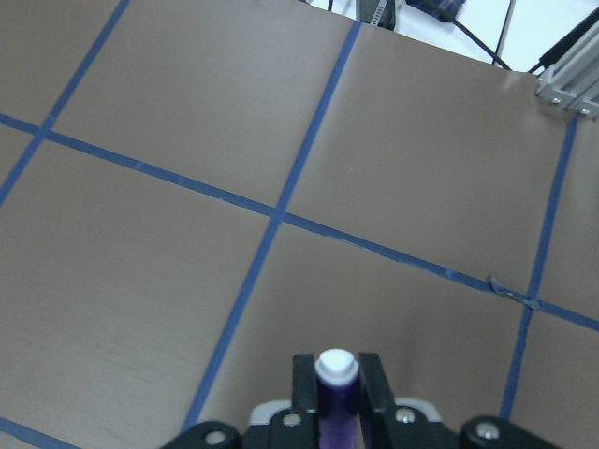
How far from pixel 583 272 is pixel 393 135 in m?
0.220

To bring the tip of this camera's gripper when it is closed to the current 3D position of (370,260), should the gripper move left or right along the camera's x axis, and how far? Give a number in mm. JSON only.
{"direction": "right", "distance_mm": 50}

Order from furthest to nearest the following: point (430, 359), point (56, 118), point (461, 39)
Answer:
point (461, 39) → point (56, 118) → point (430, 359)

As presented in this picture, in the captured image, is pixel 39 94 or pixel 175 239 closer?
pixel 175 239

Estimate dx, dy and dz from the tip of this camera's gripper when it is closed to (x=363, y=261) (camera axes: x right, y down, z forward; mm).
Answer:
(44, -25, 235)

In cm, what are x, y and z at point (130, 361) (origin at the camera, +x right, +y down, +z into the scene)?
(-14.2, 11.2, 35.9)

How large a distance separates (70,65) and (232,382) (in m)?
0.348

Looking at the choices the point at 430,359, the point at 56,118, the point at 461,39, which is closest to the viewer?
the point at 430,359

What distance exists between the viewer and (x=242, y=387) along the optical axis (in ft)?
1.175

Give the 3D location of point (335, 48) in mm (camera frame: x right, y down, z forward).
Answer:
(35, -189, 460)

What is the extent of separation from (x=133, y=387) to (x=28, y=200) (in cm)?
19.4

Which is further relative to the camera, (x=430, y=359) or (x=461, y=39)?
(x=461, y=39)

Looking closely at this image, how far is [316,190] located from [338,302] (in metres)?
0.107

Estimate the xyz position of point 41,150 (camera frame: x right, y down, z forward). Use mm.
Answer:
(-245, -72, 407)

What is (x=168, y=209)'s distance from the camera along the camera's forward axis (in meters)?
0.398

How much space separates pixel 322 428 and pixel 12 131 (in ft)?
1.429

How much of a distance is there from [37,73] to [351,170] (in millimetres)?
326

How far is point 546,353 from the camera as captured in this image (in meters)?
0.382

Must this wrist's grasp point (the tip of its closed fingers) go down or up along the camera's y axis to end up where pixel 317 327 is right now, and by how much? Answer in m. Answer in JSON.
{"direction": "down", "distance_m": 0.031}

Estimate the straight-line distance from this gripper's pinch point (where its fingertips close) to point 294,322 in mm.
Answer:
218

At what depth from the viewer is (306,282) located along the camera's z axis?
386 mm

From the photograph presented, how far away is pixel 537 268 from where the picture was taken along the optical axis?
403mm

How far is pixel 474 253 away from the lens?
1.326 feet

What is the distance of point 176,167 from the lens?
0.410 meters

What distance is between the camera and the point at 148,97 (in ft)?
1.411

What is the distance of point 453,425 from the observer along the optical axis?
0.345 ft

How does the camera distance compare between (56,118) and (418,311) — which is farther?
(56,118)
